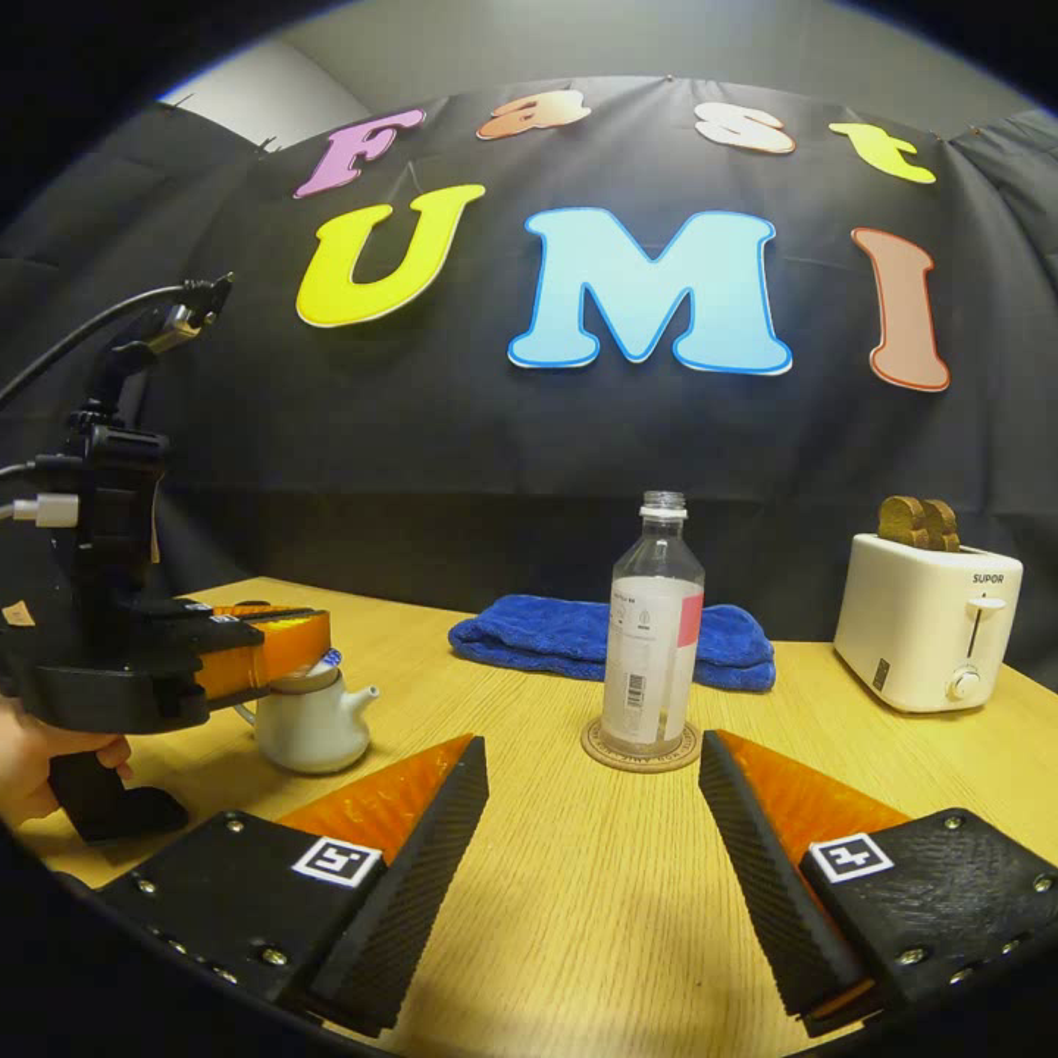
Question: Determine the physical width of the bottle.
Answer: around 2.0 inches

Question: Would you say the blue cloth at (538, 634) or the bottle is farther from the camera?
Answer: the blue cloth

